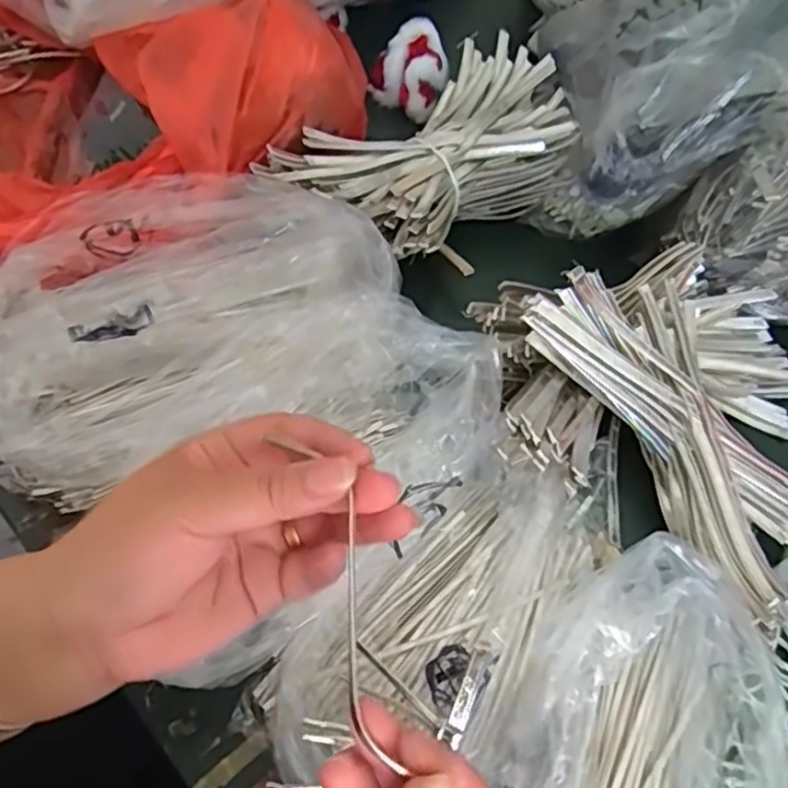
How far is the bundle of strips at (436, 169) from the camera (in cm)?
54.1
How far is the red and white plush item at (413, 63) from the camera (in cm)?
62.3
